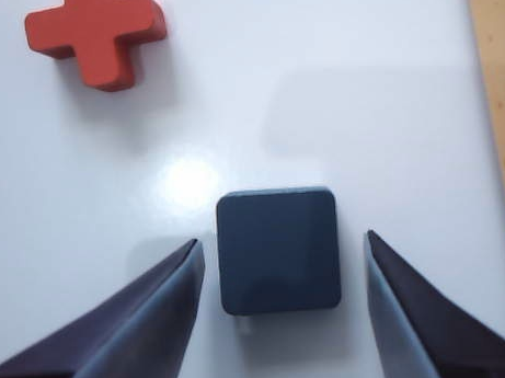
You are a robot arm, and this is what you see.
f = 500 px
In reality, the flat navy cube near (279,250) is 3.5cm wide.
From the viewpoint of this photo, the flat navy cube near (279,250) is 14.4cm away.
